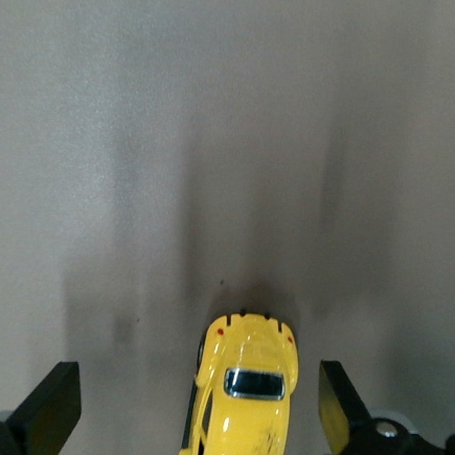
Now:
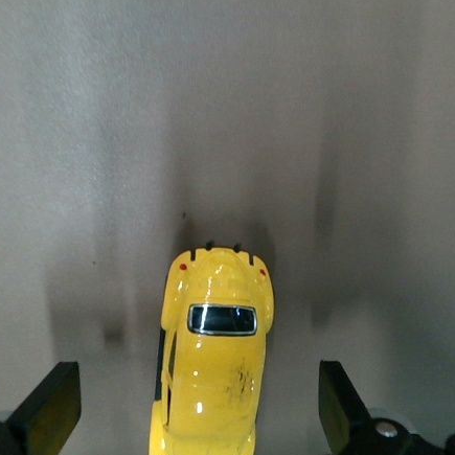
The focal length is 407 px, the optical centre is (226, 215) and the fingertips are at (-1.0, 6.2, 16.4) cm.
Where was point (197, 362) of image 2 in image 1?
[230, 422]
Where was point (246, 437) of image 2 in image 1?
out of view
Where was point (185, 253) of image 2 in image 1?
[222, 318]
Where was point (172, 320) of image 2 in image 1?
[207, 379]
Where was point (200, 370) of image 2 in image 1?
[232, 430]
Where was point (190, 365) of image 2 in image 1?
[224, 425]
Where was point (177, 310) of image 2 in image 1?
[213, 371]
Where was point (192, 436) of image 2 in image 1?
out of view
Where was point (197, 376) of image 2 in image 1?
[229, 435]
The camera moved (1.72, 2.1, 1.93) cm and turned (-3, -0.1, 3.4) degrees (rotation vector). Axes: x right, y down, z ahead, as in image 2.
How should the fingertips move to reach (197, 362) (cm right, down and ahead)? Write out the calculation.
Match in image 1: (230, 422)
Lens distortion: small
Corrected for the turn = (230, 422) rotated by (3, 0.1, -3.4) degrees = (242, 395)
Parallax in x = 242 - 197 = 45 px
Pixels from centre = 242 - 226 = 16 px
Depth = (focal length × move right - pixels from centre × move ahead) / parallax = (407 × 1.72 - 16 × 1.93) / 45 = (700.04 - 30.88) / 45 = 669.16 / 45 = 14.9 cm
Right of the camera = (x - centre x) × depth / focal length = (197 - 226) × 14.9 / 407 = -1.1 cm
Down from the camera = (y - centre y) × depth / focal length = (362 - 215) × 14.9 / 407 = 5.4 cm
Offset = (right, down, depth) - fingertips = (-1.1, 5.4, 14.9) - (-1.0, 6.2, 16.4) = (-0.1, -0.8, -1.5) cm
Between the fingers? yes
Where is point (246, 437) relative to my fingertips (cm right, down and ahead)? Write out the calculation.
Match in image 1: out of view, so can't triangulate
Depth ≈ 15.8 cm
Right of the camera = (x - centre x) × depth / focal length = (246 - 226) × 15.8 / 407 = 0.8 cm
Down from the camera = (y - centre y) × depth / focal length = (437 - 215) × 15.8 / 407 = 8.6 cm
Offset = (right, down, depth) - fingertips = (0.8, 8.6, 15.8) - (-1.0, 6.2, 16.4) = (1.8, 2.4, -0.6) cm
Between the fingers? no
